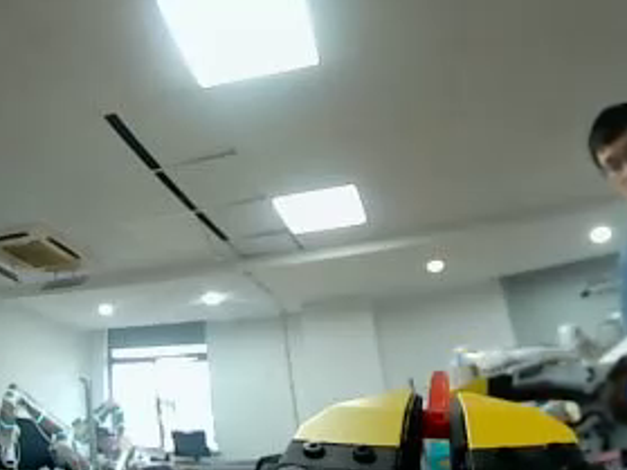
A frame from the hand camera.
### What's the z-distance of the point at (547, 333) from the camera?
~4.853 m

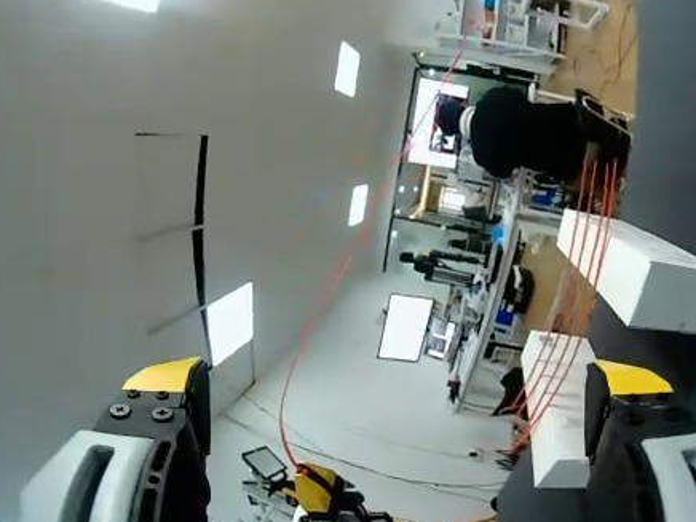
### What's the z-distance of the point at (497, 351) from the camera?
~3.749 m

